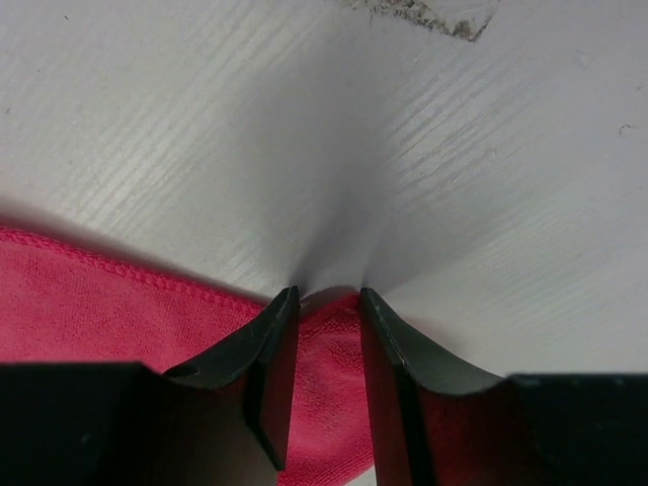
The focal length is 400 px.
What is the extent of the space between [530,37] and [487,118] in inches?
0.91

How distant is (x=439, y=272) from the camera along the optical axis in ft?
0.484

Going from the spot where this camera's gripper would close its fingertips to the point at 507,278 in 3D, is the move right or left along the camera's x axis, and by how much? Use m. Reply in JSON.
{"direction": "right", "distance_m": 0.067}

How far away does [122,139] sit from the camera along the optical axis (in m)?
0.122

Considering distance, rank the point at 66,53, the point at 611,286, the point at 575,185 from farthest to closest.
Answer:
the point at 611,286
the point at 575,185
the point at 66,53

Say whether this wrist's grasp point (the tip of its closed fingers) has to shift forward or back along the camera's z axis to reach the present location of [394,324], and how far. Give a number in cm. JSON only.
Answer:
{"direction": "back", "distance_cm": 4.5}

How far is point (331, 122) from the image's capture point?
0.391 feet

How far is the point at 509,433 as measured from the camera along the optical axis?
34 millimetres

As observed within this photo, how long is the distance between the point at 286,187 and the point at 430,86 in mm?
53

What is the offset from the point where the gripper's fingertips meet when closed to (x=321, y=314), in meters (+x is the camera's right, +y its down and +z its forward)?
(-0.003, 0.007, 0.004)

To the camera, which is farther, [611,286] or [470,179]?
[611,286]

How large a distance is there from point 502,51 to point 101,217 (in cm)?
13.6

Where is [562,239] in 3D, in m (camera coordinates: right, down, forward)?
(0.082, -0.004, 0.140)

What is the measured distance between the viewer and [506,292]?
15.2 centimetres

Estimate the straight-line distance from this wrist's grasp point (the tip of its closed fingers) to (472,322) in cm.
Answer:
6.0

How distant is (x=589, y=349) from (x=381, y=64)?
147 mm

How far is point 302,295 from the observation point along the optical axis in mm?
153

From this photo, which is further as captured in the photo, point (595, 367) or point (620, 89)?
point (595, 367)

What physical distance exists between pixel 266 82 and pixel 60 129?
6.6 cm

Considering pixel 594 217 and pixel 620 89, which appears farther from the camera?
pixel 594 217

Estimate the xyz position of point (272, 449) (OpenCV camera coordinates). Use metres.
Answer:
(-0.013, 0.045, 0.090)

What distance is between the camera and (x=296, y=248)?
14.2 centimetres

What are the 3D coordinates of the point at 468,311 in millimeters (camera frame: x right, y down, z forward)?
(54, 24, 157)

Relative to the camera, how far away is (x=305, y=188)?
13.0 cm

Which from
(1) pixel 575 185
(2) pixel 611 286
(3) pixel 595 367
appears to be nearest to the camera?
(1) pixel 575 185

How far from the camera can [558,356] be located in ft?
0.558

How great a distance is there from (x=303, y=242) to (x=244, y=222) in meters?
0.021
